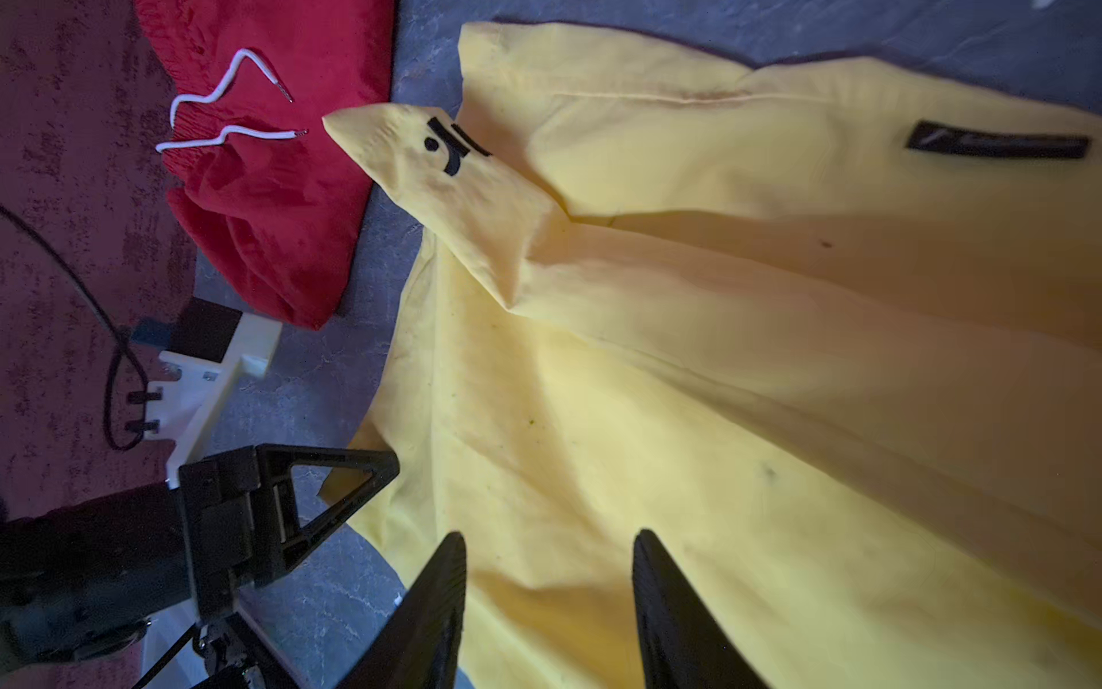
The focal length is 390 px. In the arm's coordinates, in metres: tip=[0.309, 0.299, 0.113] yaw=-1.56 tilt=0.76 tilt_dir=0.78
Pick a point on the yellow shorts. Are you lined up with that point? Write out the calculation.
Yellow shorts: at (745, 369)
Going straight down, the gripper lands at: (645, 473)
Error right in the image: about 0.038 m
Error up in the image: about 0.042 m
Image right, in the arm's axes = (cos(yaw), sin(yaw)) = (cos(-1.56), sin(-1.56)) = (0.011, -1.000)
Image up, in the arm's axes = (-sin(yaw), cos(yaw)) = (1.000, 0.011)
Move = error right * image right + error up * image up = 0.038 * (0.011, -1.000) + 0.042 * (1.000, 0.011) = (0.042, -0.038) m
Goal = tip + move = (0.309, 0.299) + (0.042, -0.038) = (0.351, 0.261) m
Distance to move = sqrt(0.042^2 + (-0.038)^2) = 0.057 m
Lined up (within 0.02 m)? 0.057 >= 0.02, so no
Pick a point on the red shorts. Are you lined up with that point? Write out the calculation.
Red shorts: at (280, 178)
Going straight down, the gripper lands at: (645, 473)
Error right in the image: about -0.273 m
Error up in the image: about 0.172 m
Image right, in the arm's axes = (cos(yaw), sin(yaw)) = (cos(-1.56), sin(-1.56)) = (0.011, -1.000)
Image up, in the arm's axes = (-sin(yaw), cos(yaw)) = (1.000, 0.011)
Move = error right * image right + error up * image up = -0.273 * (0.011, -1.000) + 0.172 * (1.000, 0.011) = (0.169, 0.275) m
Goal = tip + move = (0.309, 0.299) + (0.169, 0.275) = (0.478, 0.574) m
Distance to move = sqrt(0.169^2 + 0.275^2) = 0.323 m
Lined up (within 0.02 m)? 0.323 >= 0.02, so no
